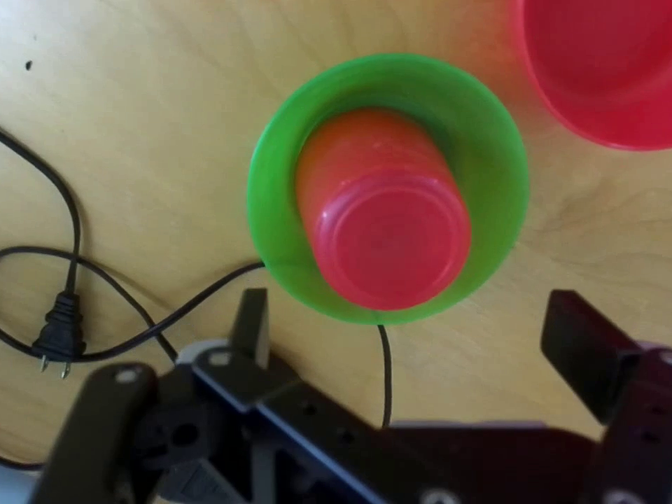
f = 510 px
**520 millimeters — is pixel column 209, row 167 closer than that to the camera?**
Yep

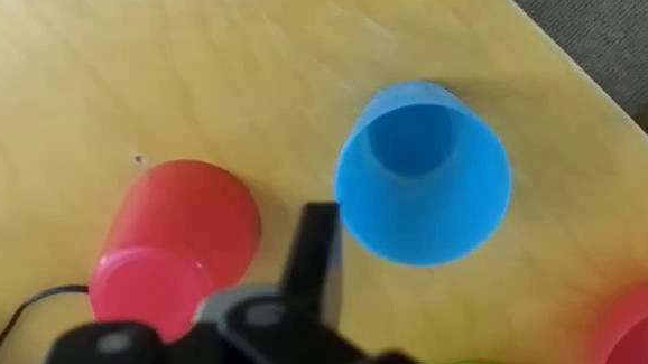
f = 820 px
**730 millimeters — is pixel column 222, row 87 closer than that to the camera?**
Yep

